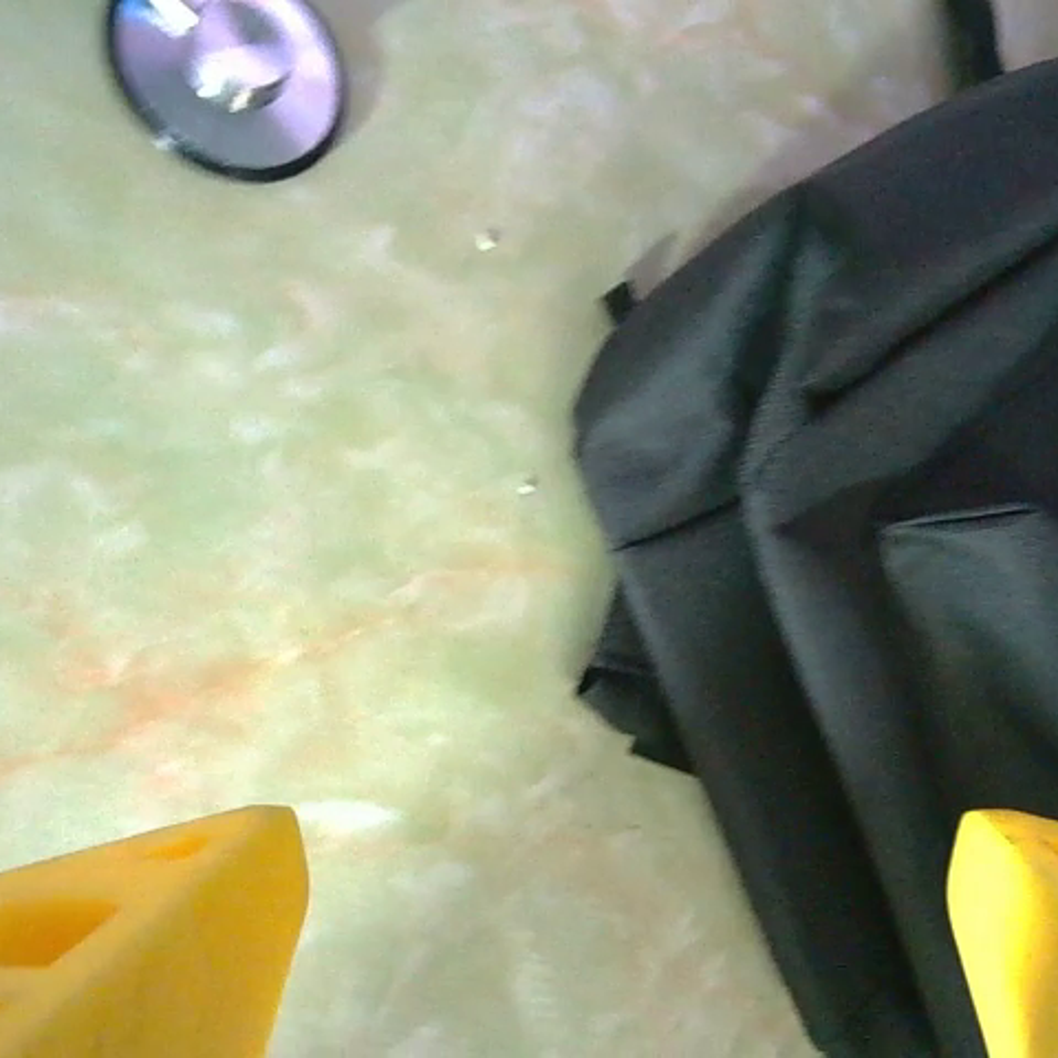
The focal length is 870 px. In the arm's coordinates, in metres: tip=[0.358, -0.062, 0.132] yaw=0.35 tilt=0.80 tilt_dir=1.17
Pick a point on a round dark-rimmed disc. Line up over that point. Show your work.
Round dark-rimmed disc: at (236, 87)
Spot straight below the gripper: (325, 679)
Offset right in the image ≈ -0.024 m
Offset up in the image ≈ 0.122 m
Image right, in the arm's axes = (cos(yaw), sin(yaw)) = (cos(0.35), sin(0.35)) = (0.939, 0.343)
Image up, in the arm's axes = (-sin(yaw), cos(yaw)) = (-0.343, 0.939)
Move = offset right × image right + offset up × image up = -0.024 × (0.939, 0.343) + 0.122 × (-0.343, 0.939) = (-0.064, 0.106) m
New position = tip + move = (0.358, -0.062) + (-0.064, 0.106) = (0.294, 0.044) m
Distance to move = √((-0.064)² + 0.106²) = 0.124 m
Lined up already (within 0.02 m)? 0.124 ≥ 0.02, so no
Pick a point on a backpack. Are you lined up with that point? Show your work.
Backpack: at (953, 468)
Spot straight below the gripper: (325, 679)
Offset right in the image ≈ 0.124 m
Offset up in the image ≈ 0.048 m
Image right, in the arm's axes = (cos(yaw), sin(yaw)) = (cos(0.35), sin(0.35)) = (0.939, 0.343)
Image up, in the arm's axes = (-sin(yaw), cos(yaw)) = (-0.343, 0.939)
Move = offset right × image right + offset up × image up = 0.124 × (0.939, 0.343) + 0.048 × (-0.343, 0.939) = (0.100, 0.088) m
New position = tip + move = (0.358, -0.062) + (0.100, 0.088) = (0.458, 0.026) m
Distance to move = √(0.100² + 0.088²) = 0.133 m
Lined up (within 0.02 m)? 0.133 ≥ 0.02, so no
